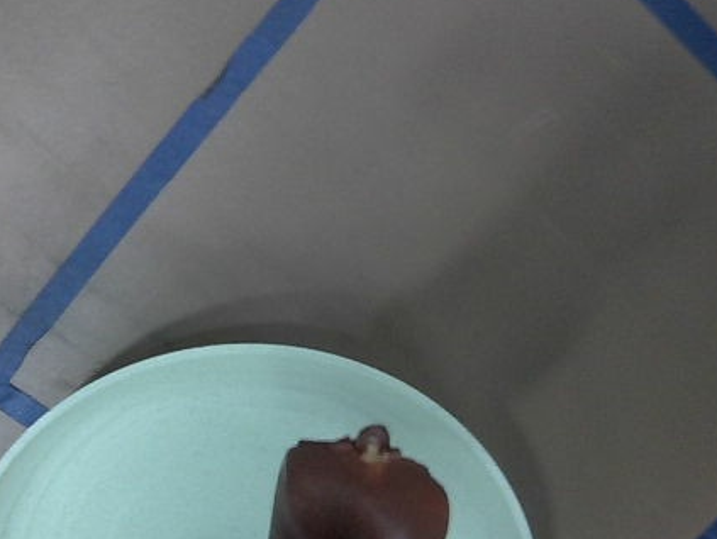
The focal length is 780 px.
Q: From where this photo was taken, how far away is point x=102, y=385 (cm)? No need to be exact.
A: 24cm
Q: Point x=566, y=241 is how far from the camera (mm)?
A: 272mm
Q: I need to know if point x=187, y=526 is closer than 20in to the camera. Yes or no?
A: Yes
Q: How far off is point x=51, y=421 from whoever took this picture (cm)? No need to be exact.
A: 24cm
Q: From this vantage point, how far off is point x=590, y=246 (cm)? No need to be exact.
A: 27cm
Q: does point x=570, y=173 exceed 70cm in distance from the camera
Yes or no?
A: No
